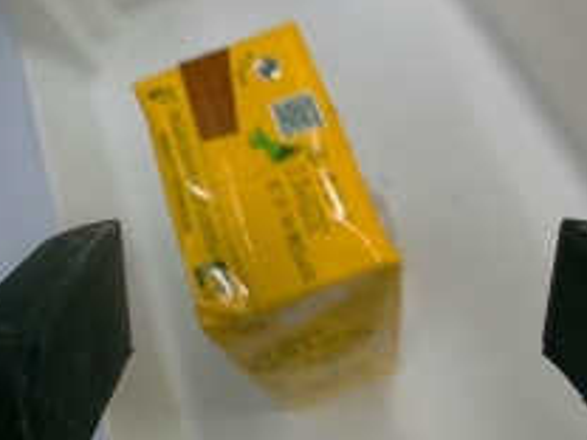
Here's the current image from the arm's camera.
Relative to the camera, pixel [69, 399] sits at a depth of 7.6 cm.
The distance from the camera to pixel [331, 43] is 27.3 cm.
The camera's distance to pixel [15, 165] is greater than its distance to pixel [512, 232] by 5.1 cm.
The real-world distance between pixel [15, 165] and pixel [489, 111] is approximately 20.4 cm.
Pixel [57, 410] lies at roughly 7.3 cm from the camera.
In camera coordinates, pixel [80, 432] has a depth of 7.9 cm.
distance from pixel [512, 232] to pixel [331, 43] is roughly 11.6 cm
